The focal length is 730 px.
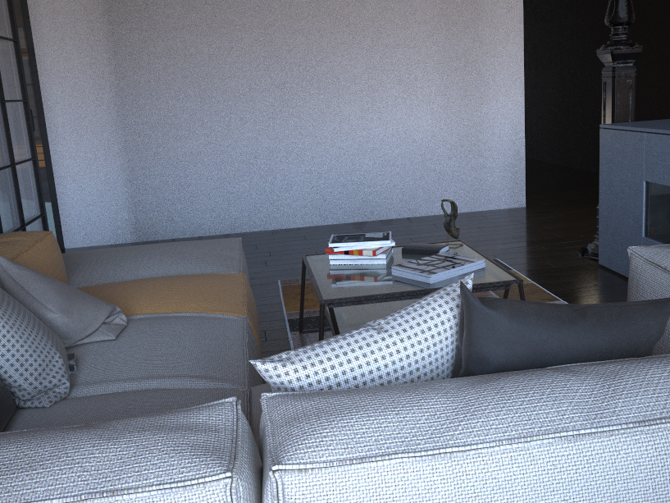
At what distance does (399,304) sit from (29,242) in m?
1.55

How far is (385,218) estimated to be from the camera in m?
6.29

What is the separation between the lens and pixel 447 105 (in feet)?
20.2

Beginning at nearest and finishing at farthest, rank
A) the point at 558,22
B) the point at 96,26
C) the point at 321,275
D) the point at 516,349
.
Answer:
the point at 516,349
the point at 321,275
the point at 96,26
the point at 558,22

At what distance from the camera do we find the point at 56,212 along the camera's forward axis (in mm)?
5945

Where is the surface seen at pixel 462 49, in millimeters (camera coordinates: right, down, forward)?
(1067, -1693, 6066)

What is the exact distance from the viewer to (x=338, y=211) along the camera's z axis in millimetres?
6224

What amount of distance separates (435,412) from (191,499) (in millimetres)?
378

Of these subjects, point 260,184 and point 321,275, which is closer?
point 321,275

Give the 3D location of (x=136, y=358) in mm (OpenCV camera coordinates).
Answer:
(-572, 310, 2115)

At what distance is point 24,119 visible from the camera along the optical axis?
15.5 ft

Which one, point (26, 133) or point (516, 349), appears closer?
point (516, 349)

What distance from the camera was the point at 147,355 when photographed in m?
2.14

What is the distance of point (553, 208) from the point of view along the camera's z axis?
247 inches

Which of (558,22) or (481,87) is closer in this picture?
(481,87)

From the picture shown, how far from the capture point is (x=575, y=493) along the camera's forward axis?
105cm

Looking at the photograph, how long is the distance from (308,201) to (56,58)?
2.27m

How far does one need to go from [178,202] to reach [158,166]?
1.09ft

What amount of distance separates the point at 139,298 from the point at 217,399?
998 millimetres

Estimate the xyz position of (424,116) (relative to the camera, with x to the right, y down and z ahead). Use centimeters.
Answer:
(76, -114, 615)

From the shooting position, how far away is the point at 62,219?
19.5ft

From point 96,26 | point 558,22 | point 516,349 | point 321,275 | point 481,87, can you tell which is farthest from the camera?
point 558,22

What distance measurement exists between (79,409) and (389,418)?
3.34ft
